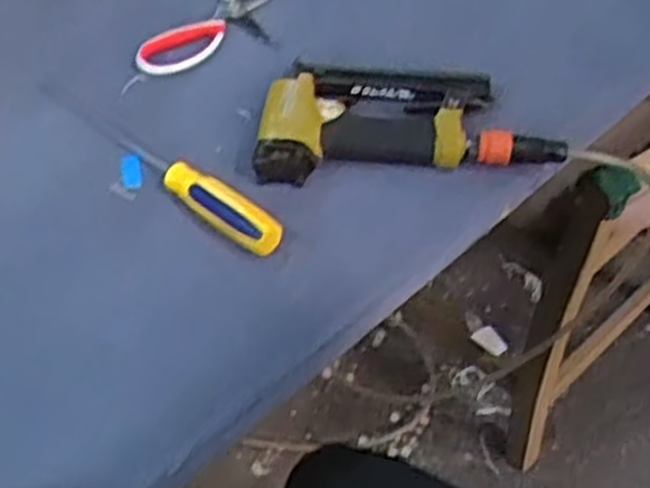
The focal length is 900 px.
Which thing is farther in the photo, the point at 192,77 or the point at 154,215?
the point at 192,77

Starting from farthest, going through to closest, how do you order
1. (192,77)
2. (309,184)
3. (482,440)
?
(482,440) → (192,77) → (309,184)

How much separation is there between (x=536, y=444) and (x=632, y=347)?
21.8cm

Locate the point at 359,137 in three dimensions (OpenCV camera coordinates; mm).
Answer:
(29, -88, 740)

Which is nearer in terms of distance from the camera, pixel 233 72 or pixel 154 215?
pixel 154 215

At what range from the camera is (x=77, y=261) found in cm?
73.3

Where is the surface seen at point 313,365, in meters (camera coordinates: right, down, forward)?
(-0.008, 0.088, 0.649)

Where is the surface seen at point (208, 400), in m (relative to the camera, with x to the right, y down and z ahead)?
(-0.093, 0.125, 0.720)

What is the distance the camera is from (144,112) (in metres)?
0.806

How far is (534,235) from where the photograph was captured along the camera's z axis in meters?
0.977

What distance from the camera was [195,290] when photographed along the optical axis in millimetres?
716

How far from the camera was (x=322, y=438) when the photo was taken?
139.9 centimetres

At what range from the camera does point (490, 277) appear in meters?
1.469

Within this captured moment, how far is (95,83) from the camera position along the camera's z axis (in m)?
0.821

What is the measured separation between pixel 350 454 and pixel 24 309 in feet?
0.944

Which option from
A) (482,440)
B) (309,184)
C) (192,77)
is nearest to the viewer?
(309,184)

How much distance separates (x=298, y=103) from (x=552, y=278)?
437 millimetres

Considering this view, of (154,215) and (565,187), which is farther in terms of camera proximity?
(565,187)

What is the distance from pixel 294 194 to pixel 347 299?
95mm

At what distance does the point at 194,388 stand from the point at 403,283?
0.617ft

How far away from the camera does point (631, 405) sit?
135.1 cm

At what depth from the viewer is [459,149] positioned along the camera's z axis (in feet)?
2.397

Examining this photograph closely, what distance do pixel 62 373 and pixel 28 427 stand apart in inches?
1.89
